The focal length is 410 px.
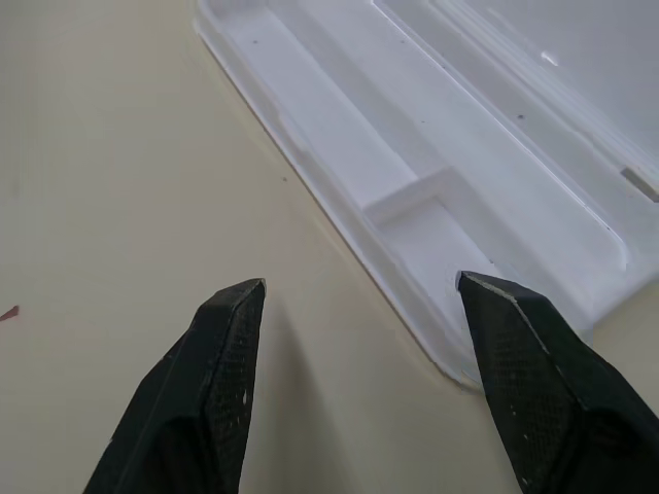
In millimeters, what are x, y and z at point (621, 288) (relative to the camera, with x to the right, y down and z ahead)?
(87, 12, 118)

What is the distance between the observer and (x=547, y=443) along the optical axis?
0.209 feet

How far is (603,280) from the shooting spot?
11.9cm

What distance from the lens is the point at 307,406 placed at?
0.100 m

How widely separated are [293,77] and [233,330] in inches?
4.49

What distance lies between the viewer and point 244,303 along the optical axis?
0.083 metres

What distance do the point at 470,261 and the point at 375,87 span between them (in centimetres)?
7.6

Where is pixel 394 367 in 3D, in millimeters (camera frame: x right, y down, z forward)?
(18, 31, 106)

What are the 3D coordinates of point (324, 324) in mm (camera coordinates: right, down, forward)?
(0, 21, 111)

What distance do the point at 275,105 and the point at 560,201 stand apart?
0.103 metres

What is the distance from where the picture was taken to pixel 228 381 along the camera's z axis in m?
0.069

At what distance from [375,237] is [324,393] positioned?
48 mm

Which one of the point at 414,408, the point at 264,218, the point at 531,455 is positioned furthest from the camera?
the point at 264,218

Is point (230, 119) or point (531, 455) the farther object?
point (230, 119)

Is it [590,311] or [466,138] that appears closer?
[590,311]

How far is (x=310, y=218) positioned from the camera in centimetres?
12.7

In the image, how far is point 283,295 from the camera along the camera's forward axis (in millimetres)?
114

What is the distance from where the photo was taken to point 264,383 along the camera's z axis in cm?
10.2

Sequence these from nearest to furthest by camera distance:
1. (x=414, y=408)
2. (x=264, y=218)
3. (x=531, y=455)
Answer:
1. (x=531, y=455)
2. (x=414, y=408)
3. (x=264, y=218)

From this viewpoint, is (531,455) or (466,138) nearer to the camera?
(531,455)

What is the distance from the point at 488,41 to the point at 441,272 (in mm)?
104

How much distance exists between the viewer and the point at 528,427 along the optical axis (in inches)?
2.70

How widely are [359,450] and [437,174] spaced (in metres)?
0.088
